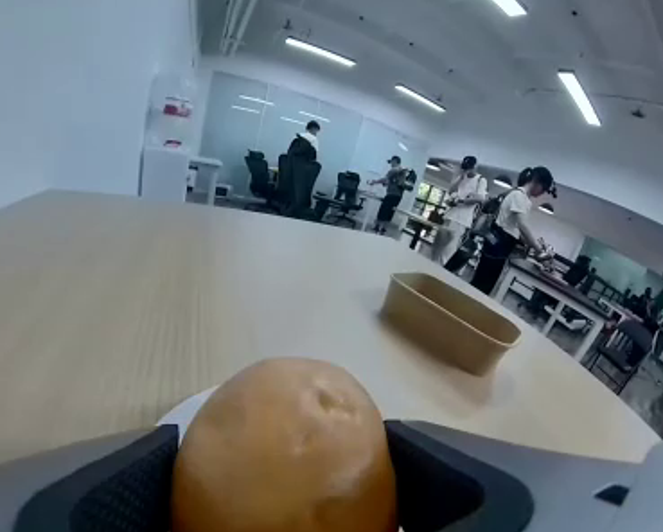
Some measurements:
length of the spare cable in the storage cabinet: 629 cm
**Question:** delta depth point (227, 58) vs point (435, 455) (m)?
**Answer:** around 3.326m

**Question:** Nearer to camera: the golden-brown oval food seen at (284, 500), or point (473, 407)?
**Answer:** the golden-brown oval food seen at (284, 500)

**Question:** If you stretched a string from point (473, 407) straight to the golden-brown oval food seen at (284, 500), how long would it be (m)?
**Answer:** around 0.204m

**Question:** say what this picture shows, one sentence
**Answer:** A gripper holds a rounded golden-brown item that looks like bread over a light wood table, with a tan open container on it and people in an office-like room behind.

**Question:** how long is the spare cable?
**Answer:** 629 cm

**Question:** What is the depth value of point (433, 421) (m)?
**Answer:** around 0.176m

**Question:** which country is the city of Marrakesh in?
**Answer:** Morocco

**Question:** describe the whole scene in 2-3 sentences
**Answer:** The view is tilted and looks across a pale wooden table with an open tan container on it, while a smooth brown rounded item sits between dark gripper pads at the bottom. Behind the table is a large room with white walls, glass panels, strip lights and a water dispenser on the left. Several people are standing near desks and black office chairs.

